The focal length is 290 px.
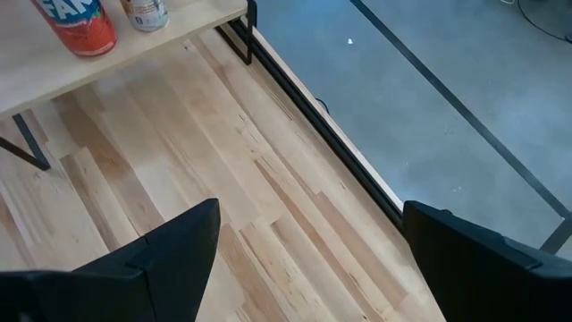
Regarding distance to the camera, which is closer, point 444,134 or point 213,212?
point 213,212

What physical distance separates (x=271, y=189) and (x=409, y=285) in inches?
11.37

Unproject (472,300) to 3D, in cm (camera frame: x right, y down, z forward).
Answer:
(4.7, 3.6, 7.4)

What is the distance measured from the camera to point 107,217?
0.46 metres

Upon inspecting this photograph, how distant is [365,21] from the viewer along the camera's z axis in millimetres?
1939

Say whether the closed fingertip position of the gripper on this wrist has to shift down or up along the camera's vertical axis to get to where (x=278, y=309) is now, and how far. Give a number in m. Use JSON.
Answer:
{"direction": "down", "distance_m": 0.210}

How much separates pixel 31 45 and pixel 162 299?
49.1 cm

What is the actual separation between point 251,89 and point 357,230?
13.42 inches

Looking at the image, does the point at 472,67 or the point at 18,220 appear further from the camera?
the point at 472,67

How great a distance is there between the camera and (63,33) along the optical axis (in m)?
0.35

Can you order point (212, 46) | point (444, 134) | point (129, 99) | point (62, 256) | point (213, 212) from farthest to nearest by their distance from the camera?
1. point (444, 134)
2. point (212, 46)
3. point (129, 99)
4. point (62, 256)
5. point (213, 212)

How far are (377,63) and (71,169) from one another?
1.73 meters

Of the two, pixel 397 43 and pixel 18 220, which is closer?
pixel 18 220

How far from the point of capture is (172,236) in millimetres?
73

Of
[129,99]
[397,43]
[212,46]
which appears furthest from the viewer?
[397,43]

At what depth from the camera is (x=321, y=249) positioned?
491mm

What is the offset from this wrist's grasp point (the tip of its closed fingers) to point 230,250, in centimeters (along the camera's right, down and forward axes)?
(-11.0, 12.6, 35.9)

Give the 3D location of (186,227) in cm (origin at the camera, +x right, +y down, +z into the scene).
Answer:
(-2.9, 1.8, 7.9)

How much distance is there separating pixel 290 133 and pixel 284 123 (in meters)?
0.02

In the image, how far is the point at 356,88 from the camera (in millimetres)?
1716

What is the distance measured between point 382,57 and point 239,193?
165.5 cm

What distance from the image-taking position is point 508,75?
1.95m

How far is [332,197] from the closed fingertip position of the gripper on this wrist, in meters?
0.43

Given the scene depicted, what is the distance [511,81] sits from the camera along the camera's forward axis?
193.2 centimetres

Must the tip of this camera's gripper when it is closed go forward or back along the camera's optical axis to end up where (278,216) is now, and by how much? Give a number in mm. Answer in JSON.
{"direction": "forward", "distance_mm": 392}

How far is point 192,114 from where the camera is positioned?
1.797ft

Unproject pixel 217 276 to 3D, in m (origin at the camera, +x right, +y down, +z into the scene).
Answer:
(-0.116, 0.180, 0.451)
